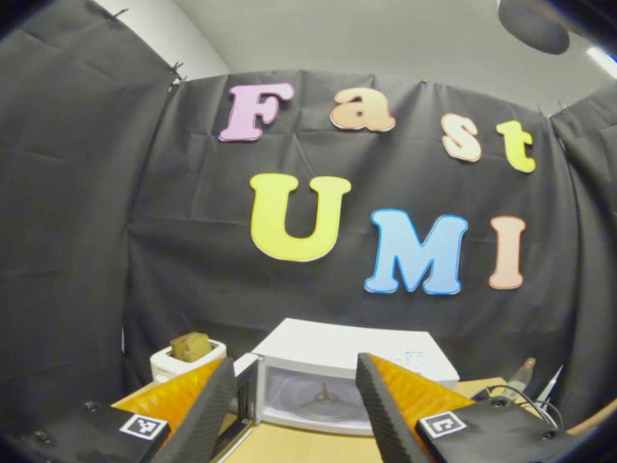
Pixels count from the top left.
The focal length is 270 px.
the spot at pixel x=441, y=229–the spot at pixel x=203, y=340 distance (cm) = 85
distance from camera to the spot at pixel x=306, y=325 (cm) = 69
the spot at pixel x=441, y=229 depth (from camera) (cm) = 82
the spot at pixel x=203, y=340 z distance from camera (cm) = 62
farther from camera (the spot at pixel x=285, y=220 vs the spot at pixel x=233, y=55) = spot at pixel x=233, y=55
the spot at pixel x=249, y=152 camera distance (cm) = 94
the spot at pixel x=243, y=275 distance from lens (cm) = 86
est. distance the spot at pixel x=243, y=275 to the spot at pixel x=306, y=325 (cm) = 30
